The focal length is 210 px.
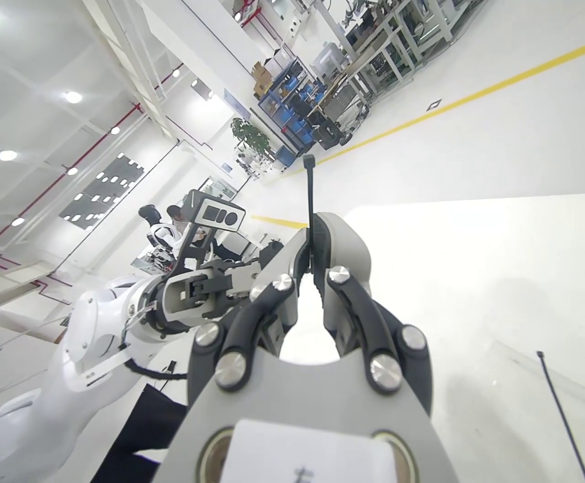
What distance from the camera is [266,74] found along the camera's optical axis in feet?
15.36

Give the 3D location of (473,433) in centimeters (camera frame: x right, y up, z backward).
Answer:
(17.1, -21.7, -21.2)

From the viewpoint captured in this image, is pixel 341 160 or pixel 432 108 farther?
pixel 341 160

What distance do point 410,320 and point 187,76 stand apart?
934.1 cm

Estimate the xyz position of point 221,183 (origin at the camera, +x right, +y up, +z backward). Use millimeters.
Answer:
(-3309, 1600, -7583)

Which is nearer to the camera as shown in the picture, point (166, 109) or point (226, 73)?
point (226, 73)

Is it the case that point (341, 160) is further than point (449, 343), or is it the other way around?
point (341, 160)

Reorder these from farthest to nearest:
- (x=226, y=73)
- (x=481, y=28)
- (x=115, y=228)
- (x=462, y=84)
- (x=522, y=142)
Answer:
(x=115, y=228)
(x=226, y=73)
(x=481, y=28)
(x=462, y=84)
(x=522, y=142)

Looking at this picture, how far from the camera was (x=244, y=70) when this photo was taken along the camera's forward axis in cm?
483.1

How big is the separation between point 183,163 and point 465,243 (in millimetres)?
8479

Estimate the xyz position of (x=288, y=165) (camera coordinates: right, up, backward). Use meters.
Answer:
(-0.622, 1.744, -5.909)

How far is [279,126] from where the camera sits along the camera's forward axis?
17.428 feet

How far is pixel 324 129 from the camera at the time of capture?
386.8cm

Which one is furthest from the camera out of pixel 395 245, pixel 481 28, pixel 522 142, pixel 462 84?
pixel 481 28

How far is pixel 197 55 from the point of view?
4396 millimetres

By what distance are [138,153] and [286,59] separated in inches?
226.65

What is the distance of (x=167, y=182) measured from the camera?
272.98 inches

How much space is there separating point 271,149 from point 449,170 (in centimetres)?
550.8

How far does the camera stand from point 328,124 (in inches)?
149.13

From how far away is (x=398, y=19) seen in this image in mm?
2811

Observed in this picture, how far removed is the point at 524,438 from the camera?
18.8 cm

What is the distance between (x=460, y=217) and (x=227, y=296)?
416mm

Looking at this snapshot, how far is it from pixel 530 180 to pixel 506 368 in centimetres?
123.6
